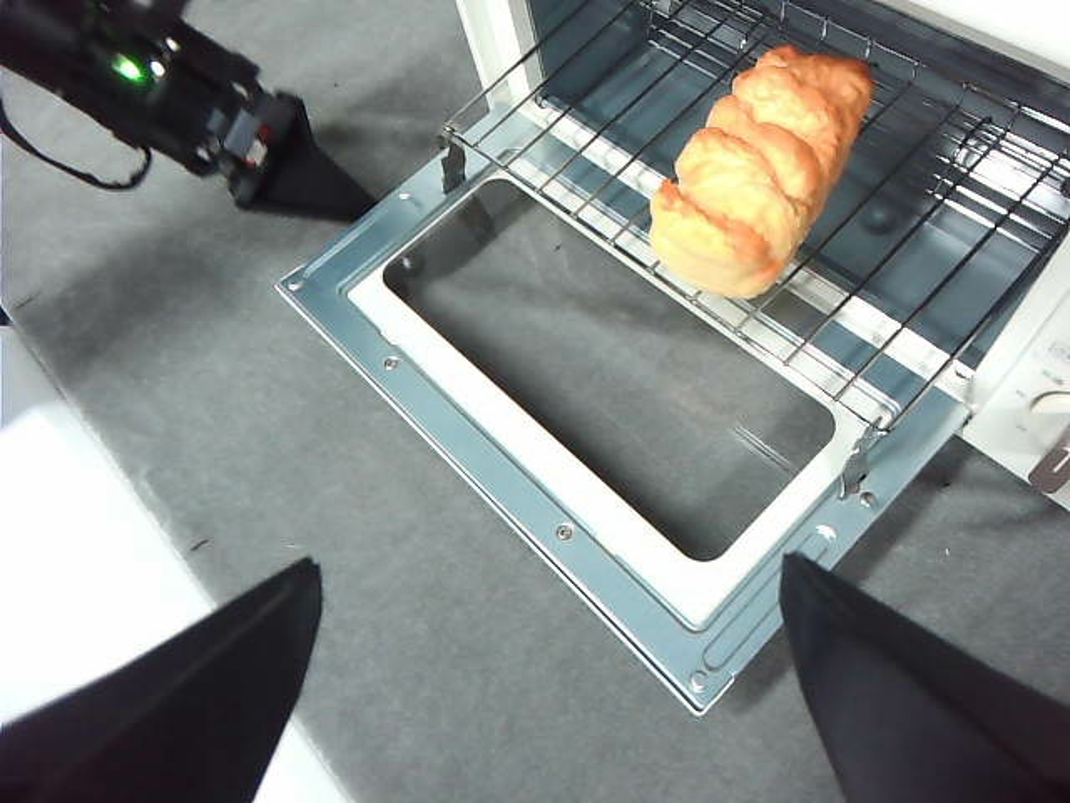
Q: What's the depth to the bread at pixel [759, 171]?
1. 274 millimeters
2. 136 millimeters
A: 1.
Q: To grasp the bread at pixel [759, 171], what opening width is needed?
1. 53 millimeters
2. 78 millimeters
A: 1.
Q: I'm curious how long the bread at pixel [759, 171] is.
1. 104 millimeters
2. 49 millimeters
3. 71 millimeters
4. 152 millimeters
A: 1.
